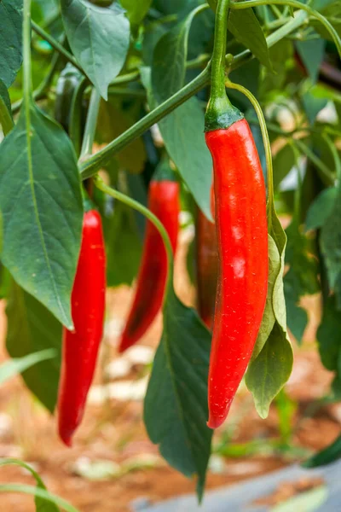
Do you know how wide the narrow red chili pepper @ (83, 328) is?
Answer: 18 millimetres.
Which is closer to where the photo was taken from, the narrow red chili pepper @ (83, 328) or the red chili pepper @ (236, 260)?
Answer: The red chili pepper.
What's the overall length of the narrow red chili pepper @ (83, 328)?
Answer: 106 millimetres.
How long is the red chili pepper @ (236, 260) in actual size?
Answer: 112 millimetres.
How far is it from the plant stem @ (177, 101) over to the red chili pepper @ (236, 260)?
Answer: 71 millimetres.
